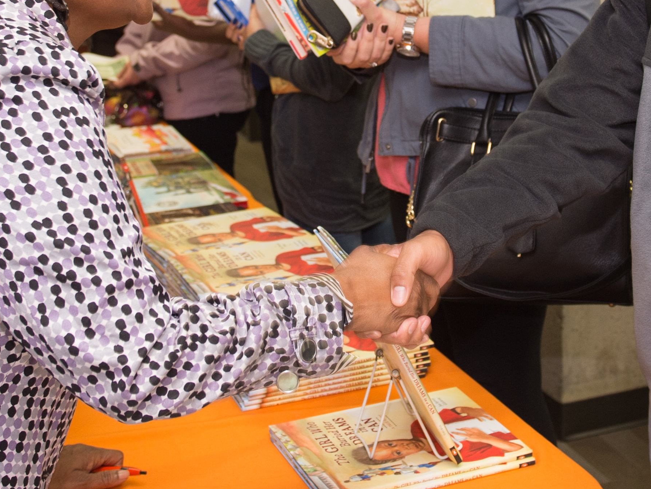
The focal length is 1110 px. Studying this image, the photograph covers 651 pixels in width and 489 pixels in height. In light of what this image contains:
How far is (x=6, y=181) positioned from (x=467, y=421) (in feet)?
2.82

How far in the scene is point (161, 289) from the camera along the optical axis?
3.73 feet

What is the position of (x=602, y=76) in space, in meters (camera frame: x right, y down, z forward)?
(0.42, -0.25, 1.62)

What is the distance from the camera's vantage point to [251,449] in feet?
5.35

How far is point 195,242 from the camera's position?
2.28m

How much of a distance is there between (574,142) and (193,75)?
7.19ft

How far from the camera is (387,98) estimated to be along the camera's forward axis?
237 cm

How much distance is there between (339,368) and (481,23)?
0.80 meters

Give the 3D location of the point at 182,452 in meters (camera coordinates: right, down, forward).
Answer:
(-0.20, 0.29, 1.63)

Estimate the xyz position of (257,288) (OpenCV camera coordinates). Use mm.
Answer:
(-76, 48, 1279)

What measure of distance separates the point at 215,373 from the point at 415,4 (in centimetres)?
127

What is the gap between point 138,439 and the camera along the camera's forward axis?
1685 millimetres

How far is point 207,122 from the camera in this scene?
373 cm

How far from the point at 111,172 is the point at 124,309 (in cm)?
14

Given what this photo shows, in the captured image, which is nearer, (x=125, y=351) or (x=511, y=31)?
(x=125, y=351)

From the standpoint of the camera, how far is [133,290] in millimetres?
1082

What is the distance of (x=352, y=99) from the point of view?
2773mm

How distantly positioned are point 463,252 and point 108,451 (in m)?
0.55

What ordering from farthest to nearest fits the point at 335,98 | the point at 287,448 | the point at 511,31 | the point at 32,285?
the point at 335,98
the point at 511,31
the point at 287,448
the point at 32,285

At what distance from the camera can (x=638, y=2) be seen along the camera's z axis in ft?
5.09

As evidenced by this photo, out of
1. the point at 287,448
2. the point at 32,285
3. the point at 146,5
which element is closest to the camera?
the point at 32,285

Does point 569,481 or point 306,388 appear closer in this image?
point 569,481

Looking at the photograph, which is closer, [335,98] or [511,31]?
[511,31]
